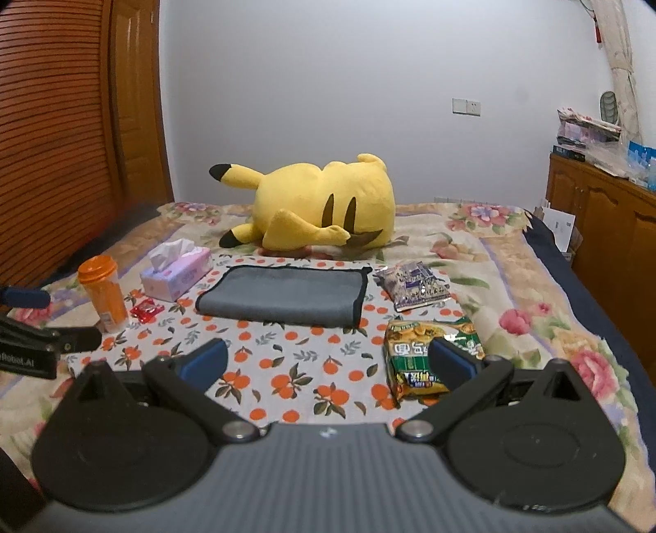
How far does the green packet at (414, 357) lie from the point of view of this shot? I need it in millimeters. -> Roughly 373 millimeters
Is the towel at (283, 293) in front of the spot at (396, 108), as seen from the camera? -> Yes
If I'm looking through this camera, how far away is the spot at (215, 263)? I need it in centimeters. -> Roughly 72 centimeters
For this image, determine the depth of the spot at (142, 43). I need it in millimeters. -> Roughly 1300 millimeters
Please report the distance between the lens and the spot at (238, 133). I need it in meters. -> Roughly 1.75 meters
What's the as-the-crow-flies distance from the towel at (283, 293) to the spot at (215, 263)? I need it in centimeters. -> Roughly 26 centimeters
